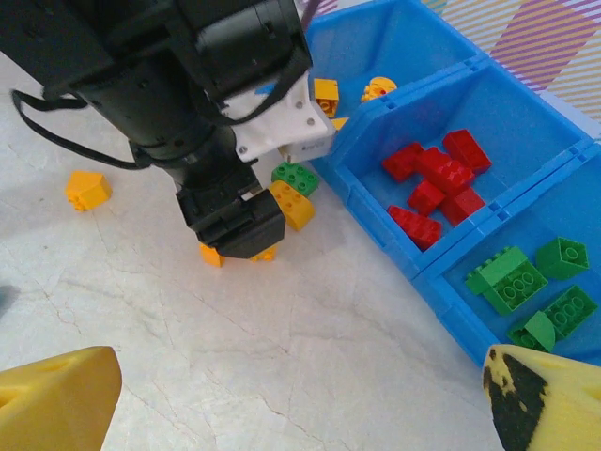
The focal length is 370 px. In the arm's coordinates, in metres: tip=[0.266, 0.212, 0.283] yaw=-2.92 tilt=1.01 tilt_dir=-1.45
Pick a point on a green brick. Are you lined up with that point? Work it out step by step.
Green brick: pixel (562, 258)
Going straight down, the gripper lands at: (252, 425)
Offset right in the picture ≈ 0.328 m
Offset up in the picture ≈ 0.159 m
Picture right, in the arm's axes = (cos(yaw), sin(yaw)) = (cos(-2.92), sin(-2.92)) = (-0.976, -0.220)
Picture up, in the arm's axes = (-sin(yaw), cos(yaw)) = (0.220, -0.976)
Move = offset right · picture right + offset up · picture up = 0.328 · (-0.976, -0.220) + 0.159 · (0.220, -0.976) = (-0.285, -0.227) m
New position = tip + move = (0.266, 0.212) + (-0.285, -0.227) = (-0.019, -0.015) m
Length of the move = √((-0.285)² + (-0.227)²) = 0.364 m
Lined up (within 0.02 m)? 0.364 ≥ 0.02, so no
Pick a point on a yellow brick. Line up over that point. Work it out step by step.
Yellow brick: pixel (297, 209)
Going straight down, the gripper lands at: (252, 425)
Offset right in the picture ≈ 0.038 m
Offset up in the picture ≈ 0.213 m
Picture right, in the arm's axes = (cos(yaw), sin(yaw)) = (cos(-2.92), sin(-2.92)) = (-0.976, -0.220)
Picture up, in the arm's axes = (-sin(yaw), cos(yaw)) = (0.220, -0.976)
Move = offset right · picture right + offset up · picture up = 0.038 · (-0.976, -0.220) + 0.213 · (0.220, -0.976) = (0.010, -0.216) m
New position = tip + move = (0.266, 0.212) + (0.010, -0.216) = (0.276, -0.004) m
Length of the move = √(0.010² + (-0.216)²) = 0.216 m
Lined up already (within 0.02 m)? 0.216 ≥ 0.02, so no
